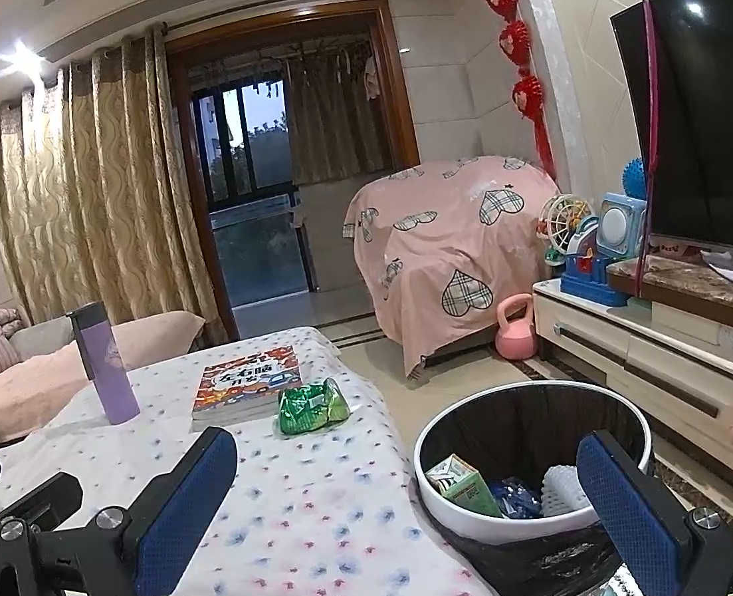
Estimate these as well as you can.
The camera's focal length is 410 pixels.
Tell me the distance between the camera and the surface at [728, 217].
about 28 inches
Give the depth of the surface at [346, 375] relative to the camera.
about 24 inches
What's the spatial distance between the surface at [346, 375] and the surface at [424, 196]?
about 62 inches
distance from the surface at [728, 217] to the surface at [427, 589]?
about 43 inches
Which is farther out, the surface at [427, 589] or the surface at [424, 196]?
the surface at [424, 196]
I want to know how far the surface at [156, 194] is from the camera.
about 86 inches
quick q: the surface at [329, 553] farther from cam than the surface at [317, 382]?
no
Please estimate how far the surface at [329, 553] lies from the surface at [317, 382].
about 13 inches
